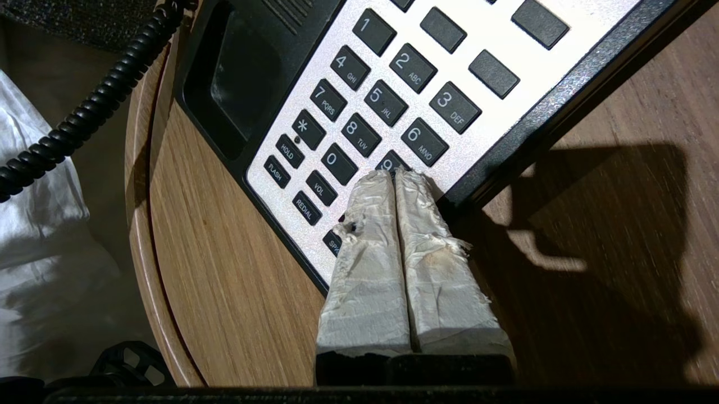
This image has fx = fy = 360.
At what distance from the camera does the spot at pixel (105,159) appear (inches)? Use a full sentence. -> The spot at pixel (105,159) appears at a camera distance of 16.5 in.
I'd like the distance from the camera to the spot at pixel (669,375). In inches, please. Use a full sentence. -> The estimated depth of the spot at pixel (669,375) from the camera is 5.2 in.
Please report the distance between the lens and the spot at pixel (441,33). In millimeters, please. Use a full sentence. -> The spot at pixel (441,33) has a depth from the camera of 113 mm.
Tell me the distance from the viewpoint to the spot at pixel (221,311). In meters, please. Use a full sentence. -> The spot at pixel (221,311) has a depth from the camera of 0.238 m.
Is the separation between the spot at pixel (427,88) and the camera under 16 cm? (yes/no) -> Yes
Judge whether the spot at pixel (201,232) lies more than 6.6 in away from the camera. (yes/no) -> Yes
